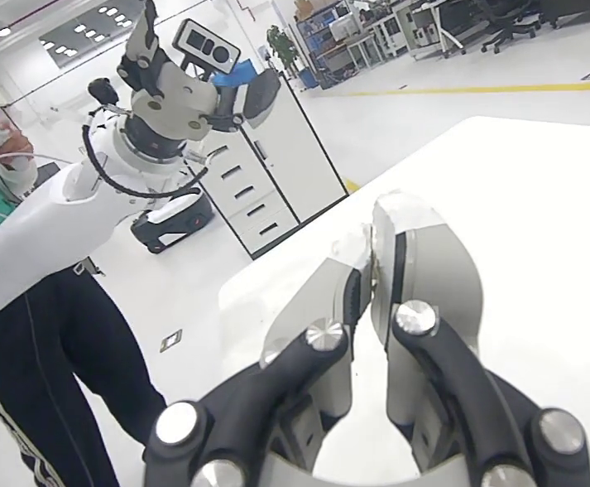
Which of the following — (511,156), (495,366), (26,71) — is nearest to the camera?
(495,366)

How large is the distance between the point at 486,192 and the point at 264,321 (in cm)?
35.0

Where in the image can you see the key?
(375, 274)

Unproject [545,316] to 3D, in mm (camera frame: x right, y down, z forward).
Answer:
(209, 61, 307)

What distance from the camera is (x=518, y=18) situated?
13.807 ft

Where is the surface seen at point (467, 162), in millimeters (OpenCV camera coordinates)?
(277, -132, 599)

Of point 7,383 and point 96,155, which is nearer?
point 96,155

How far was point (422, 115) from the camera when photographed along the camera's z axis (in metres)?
3.304

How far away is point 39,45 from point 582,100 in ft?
24.090

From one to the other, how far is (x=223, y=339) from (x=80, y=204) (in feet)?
0.833

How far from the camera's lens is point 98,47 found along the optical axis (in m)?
6.348

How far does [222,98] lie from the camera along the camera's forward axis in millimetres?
393

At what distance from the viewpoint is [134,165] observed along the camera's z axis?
441 millimetres

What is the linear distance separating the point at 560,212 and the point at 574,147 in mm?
142

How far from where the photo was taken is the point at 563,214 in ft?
1.269

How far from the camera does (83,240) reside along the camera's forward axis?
509 mm

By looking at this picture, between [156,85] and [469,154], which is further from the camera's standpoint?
[469,154]

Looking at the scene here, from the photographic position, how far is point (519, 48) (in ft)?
12.112
